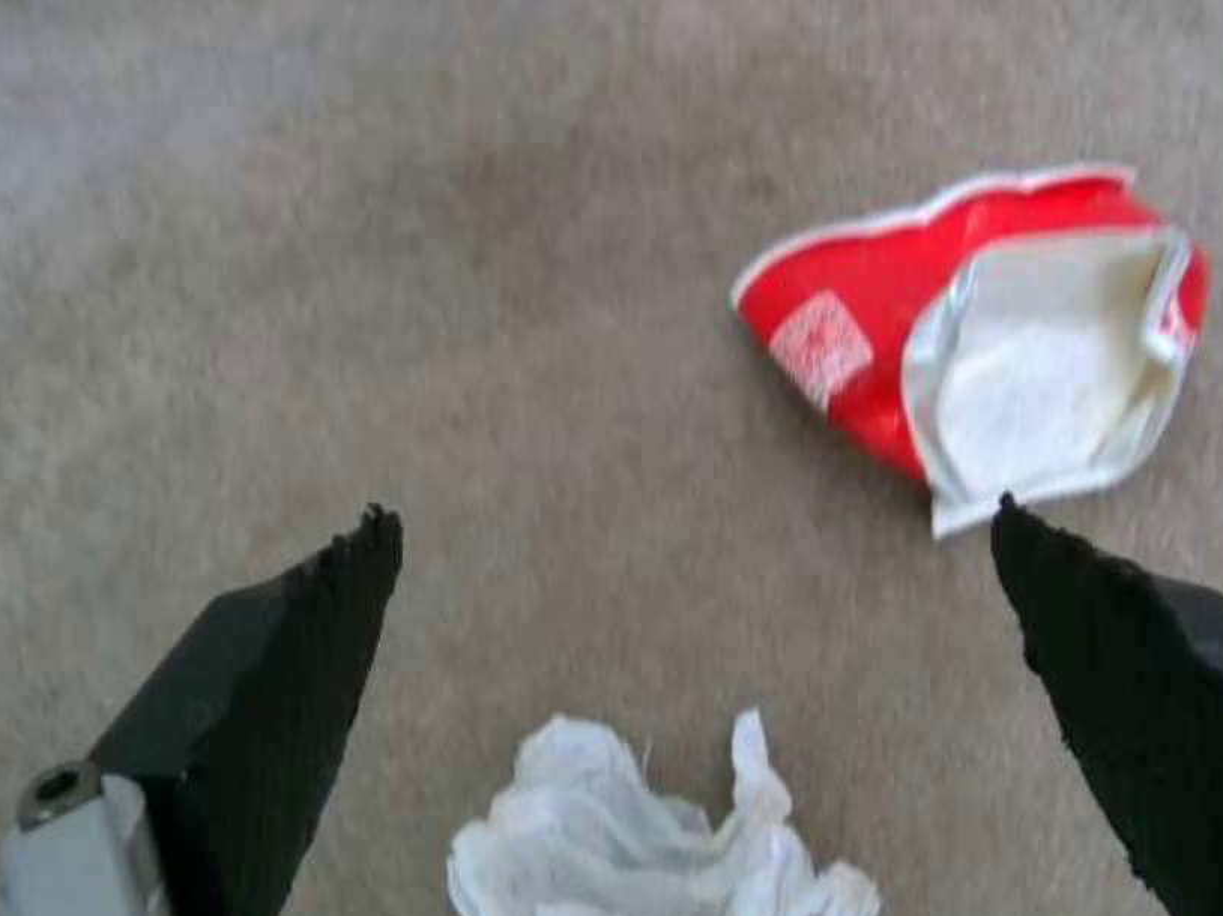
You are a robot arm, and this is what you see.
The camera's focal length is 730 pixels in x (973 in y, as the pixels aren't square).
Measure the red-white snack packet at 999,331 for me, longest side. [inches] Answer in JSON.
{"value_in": 5.2}

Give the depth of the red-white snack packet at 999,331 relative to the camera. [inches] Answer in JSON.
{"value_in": 9.3}

